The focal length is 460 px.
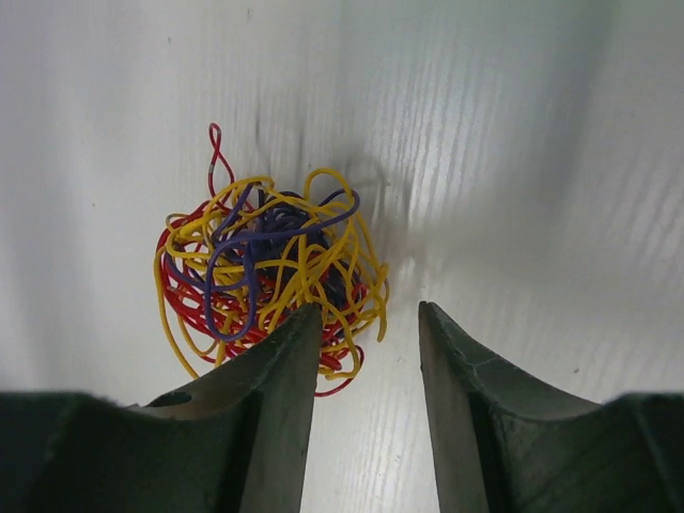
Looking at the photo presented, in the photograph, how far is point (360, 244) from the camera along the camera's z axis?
0.630 feet

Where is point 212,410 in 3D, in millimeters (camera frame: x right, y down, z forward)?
(-18, 22, 67)

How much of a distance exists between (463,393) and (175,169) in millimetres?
191

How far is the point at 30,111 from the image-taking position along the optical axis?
0.848ft

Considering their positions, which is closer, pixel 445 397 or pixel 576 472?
pixel 576 472

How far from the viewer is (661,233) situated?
0.143 meters

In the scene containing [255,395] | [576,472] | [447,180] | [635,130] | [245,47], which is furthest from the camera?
[245,47]

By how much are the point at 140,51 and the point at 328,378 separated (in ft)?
0.554

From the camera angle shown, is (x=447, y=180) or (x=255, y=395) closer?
(x=255, y=395)

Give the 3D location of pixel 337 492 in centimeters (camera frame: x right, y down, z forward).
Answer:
(-0.2, 12.5, 24.5)

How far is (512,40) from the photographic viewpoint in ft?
0.479

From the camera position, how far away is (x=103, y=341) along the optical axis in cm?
29.4

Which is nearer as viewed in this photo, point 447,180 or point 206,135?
point 447,180

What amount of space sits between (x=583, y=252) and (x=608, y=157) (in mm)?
33

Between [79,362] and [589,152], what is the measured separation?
1.050 ft

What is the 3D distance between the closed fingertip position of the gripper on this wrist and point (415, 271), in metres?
0.044

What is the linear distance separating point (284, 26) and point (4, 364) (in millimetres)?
336

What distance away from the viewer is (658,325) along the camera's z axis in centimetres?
15.1

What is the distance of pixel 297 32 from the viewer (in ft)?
0.584

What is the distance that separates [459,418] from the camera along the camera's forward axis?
0.078 m

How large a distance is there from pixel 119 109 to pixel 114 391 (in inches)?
7.06

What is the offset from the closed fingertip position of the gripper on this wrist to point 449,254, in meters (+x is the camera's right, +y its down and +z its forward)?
(0.034, -0.018, 0.028)

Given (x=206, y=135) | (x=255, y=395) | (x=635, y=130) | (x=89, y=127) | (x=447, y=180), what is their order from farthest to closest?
(x=89, y=127) > (x=206, y=135) > (x=447, y=180) > (x=635, y=130) > (x=255, y=395)

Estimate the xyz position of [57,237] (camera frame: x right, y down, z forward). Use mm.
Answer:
(-167, -11, 282)

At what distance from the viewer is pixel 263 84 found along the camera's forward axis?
0.191 meters

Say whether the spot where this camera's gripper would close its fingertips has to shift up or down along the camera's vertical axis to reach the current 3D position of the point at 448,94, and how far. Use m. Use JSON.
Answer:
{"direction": "up", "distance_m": 0.074}

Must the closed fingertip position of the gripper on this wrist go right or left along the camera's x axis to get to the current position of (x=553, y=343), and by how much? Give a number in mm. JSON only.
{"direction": "right", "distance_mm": 72}
